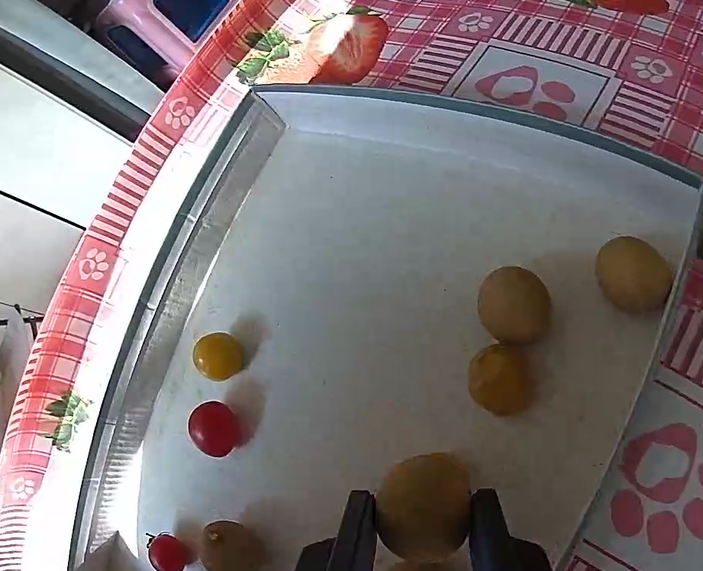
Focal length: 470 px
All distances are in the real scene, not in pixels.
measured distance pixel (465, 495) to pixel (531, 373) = 2.2 inches
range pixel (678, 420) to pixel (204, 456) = 8.0 inches
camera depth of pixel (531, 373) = 5.6 inches
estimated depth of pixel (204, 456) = 8.1 inches
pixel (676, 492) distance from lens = 4.6 inches
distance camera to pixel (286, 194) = 9.1 inches
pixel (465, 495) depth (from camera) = 4.1 inches
